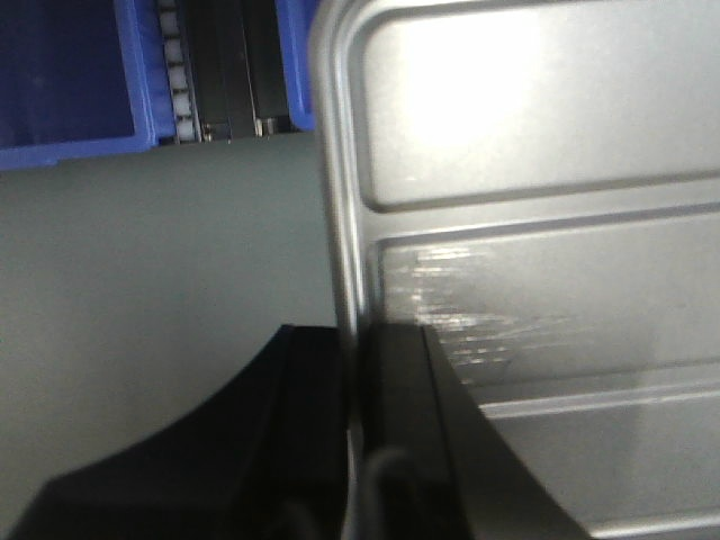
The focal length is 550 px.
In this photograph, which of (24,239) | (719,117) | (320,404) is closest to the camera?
(320,404)

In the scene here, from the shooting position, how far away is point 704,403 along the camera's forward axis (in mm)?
136

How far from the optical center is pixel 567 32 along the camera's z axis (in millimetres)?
110

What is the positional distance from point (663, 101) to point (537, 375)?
0.066 meters

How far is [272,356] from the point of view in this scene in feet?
0.325

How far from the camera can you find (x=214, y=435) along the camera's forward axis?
2.83 inches

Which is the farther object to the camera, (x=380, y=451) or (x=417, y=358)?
(x=417, y=358)

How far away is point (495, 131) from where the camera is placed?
0.115m

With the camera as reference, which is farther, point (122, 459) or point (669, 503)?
point (669, 503)

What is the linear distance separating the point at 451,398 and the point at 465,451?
0.046ft

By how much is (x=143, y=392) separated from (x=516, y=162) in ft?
3.078

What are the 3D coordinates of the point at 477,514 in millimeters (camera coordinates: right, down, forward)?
(14, 28, 59)

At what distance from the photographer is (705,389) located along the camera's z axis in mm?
135

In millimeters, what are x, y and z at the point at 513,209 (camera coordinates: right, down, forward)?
(36, -8, 120)

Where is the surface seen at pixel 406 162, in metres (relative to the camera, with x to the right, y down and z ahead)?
(0.012, -0.017, 0.115)

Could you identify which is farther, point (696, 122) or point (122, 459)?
point (696, 122)

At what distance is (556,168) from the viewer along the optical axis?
4.62 inches

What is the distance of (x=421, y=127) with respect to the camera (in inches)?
4.48

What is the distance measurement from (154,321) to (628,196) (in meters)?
0.904

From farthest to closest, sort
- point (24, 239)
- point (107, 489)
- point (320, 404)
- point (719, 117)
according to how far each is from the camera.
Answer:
point (24, 239) → point (719, 117) → point (320, 404) → point (107, 489)

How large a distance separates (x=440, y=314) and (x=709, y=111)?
6.9 cm

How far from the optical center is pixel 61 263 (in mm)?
919

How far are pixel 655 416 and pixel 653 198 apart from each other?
5.5 cm
